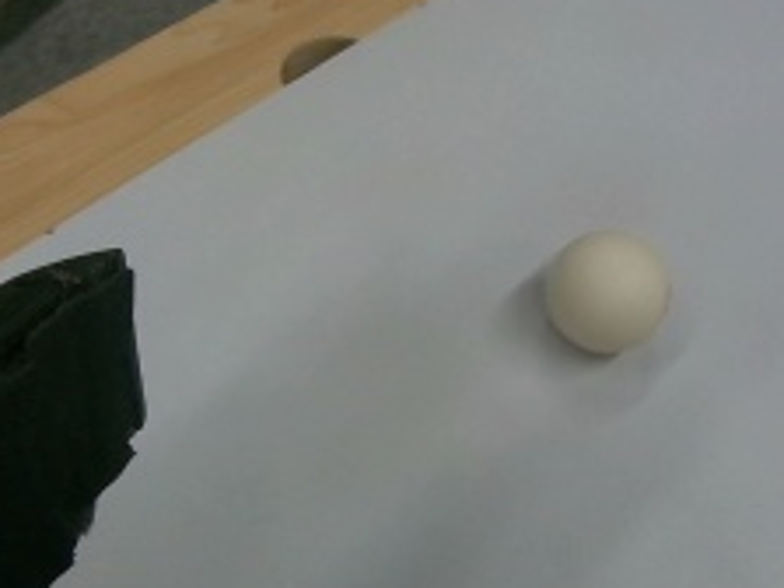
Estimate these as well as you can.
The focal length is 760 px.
Question: Looking at the picture, what's the actual width of the ball at (607, 295)?
Answer: 41 mm

Question: From this vantage point, how far off is the ball at (607, 295)?
Answer: 236 mm

